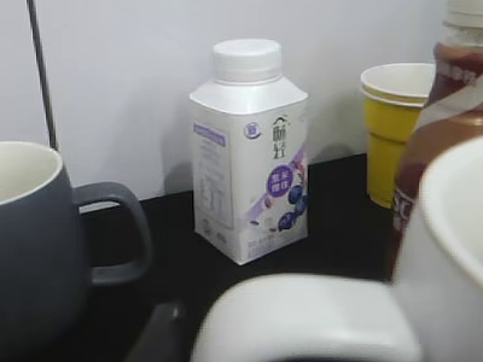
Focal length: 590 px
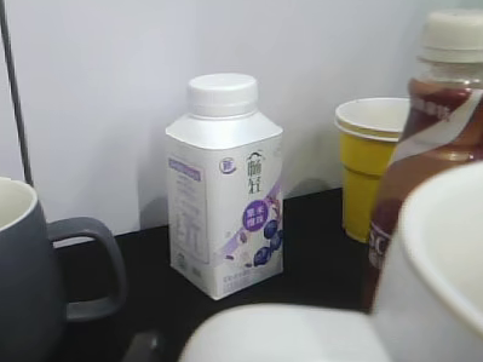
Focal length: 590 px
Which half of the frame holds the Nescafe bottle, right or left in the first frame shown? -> right
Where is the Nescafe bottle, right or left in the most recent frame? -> right
